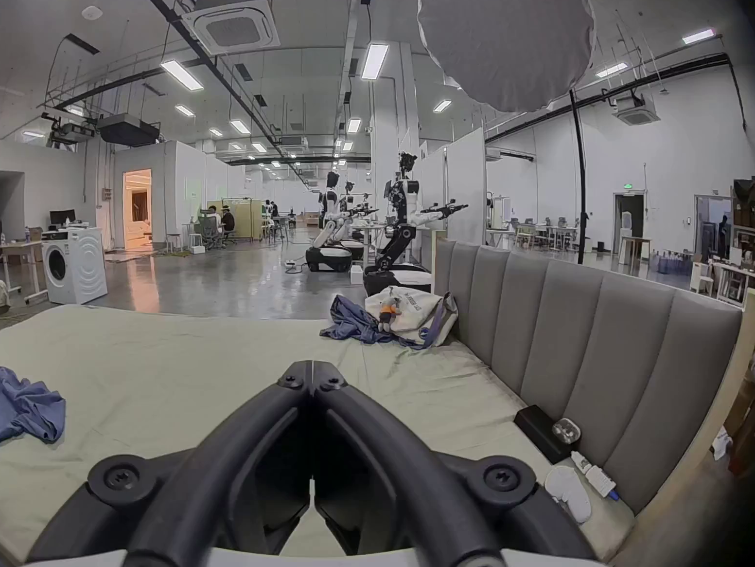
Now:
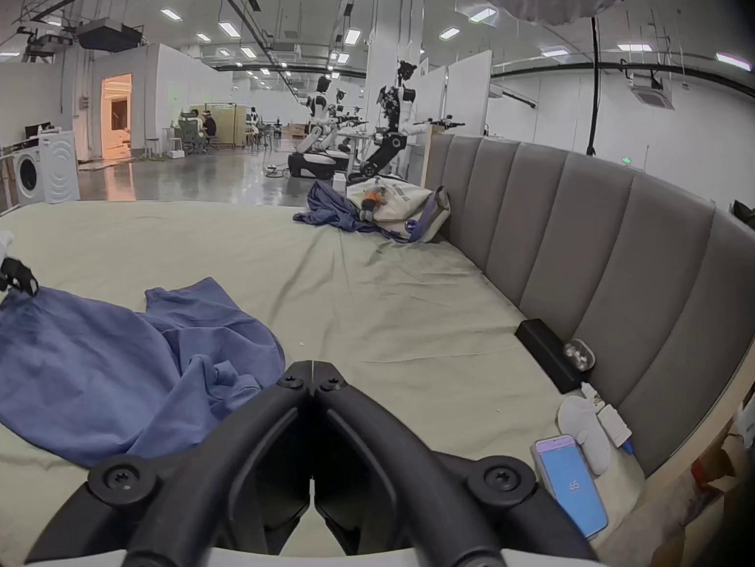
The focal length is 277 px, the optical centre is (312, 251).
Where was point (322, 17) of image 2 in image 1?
[323, 108]
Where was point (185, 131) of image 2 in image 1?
[205, 226]
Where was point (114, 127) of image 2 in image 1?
[135, 218]
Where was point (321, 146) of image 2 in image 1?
[336, 238]
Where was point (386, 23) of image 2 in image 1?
[383, 108]
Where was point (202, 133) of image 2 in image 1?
[221, 229]
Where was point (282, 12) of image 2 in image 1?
[286, 106]
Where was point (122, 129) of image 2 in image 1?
[142, 220]
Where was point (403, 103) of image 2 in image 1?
[409, 196]
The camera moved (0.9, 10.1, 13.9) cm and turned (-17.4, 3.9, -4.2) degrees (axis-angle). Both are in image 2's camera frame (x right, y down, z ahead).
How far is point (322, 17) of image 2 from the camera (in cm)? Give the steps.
Same point in image 1: (323, 108)
Lens distortion: too large to triangulate
Estimated depth ~ 585.4 cm
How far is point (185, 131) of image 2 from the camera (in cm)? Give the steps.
Same point in image 1: (205, 226)
Lens distortion: too large to triangulate
Estimated depth ~ 582.0 cm
